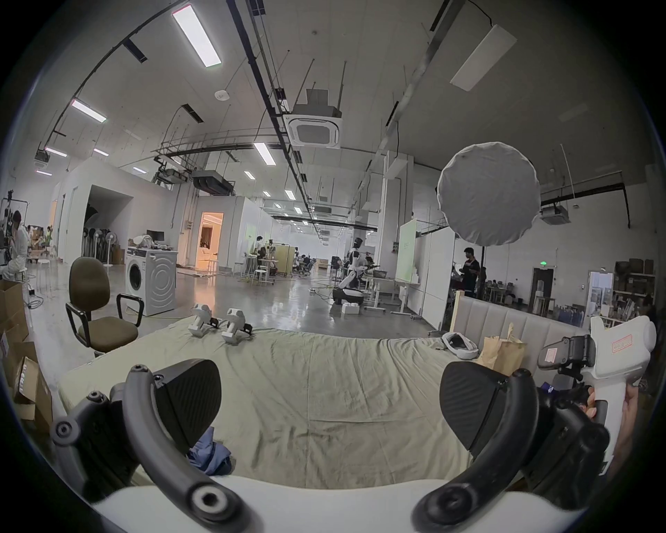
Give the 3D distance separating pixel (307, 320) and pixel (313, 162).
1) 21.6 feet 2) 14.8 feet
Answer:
1)
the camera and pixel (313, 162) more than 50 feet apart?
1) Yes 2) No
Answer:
2)
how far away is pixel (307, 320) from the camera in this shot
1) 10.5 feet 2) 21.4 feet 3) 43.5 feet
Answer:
1)
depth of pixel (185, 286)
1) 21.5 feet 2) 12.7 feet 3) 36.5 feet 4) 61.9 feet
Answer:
2)
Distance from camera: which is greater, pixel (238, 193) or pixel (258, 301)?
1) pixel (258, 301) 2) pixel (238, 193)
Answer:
2)
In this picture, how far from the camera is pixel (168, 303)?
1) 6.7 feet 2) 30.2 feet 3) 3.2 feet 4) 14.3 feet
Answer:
1)
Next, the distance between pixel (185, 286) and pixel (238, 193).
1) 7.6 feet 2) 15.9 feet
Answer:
2)
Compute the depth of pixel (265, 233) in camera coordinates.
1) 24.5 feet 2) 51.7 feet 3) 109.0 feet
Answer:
1)
